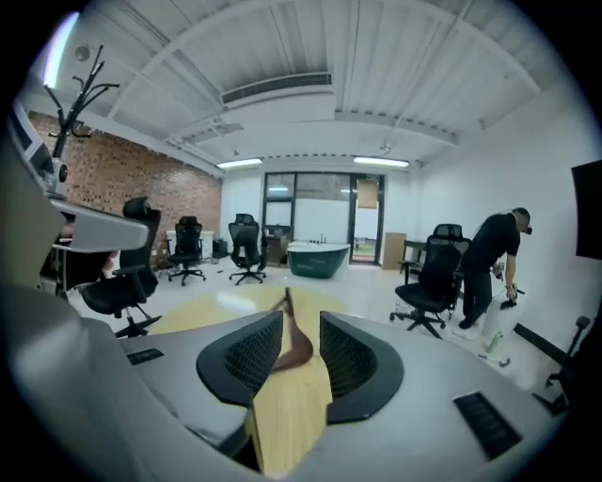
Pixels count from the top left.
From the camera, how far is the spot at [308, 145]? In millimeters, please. Looks like 5704mm.
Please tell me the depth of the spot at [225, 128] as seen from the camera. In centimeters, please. Somewhere near 421.4cm.
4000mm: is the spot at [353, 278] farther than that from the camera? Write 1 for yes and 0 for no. 1
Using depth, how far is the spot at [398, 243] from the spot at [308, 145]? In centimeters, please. My estimate is 623.9cm.
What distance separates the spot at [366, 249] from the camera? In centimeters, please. 718.4cm or so.
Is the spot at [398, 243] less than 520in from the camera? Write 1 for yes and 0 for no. 1
